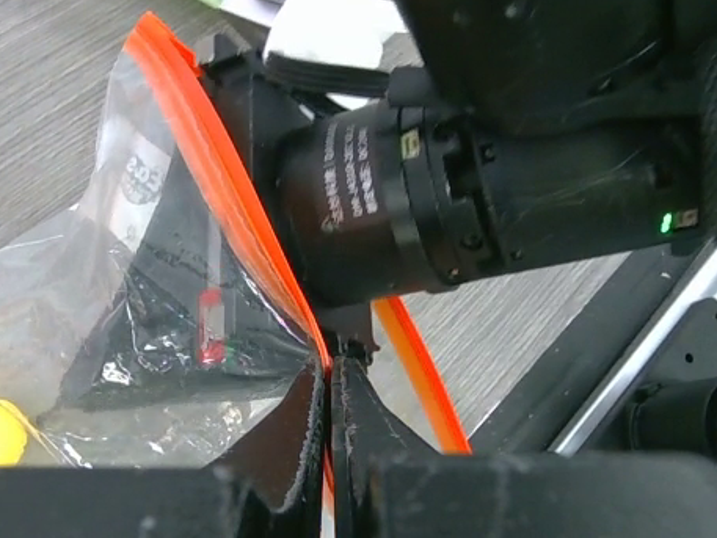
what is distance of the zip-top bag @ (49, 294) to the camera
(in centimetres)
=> 29.8 centimetres from the camera.
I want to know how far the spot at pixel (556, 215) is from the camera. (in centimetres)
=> The spot at pixel (556, 215) sits about 14.6 centimetres away.
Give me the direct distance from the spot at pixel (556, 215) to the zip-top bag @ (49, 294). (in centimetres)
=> 25.1 centimetres
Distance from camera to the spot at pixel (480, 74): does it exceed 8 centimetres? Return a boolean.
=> True
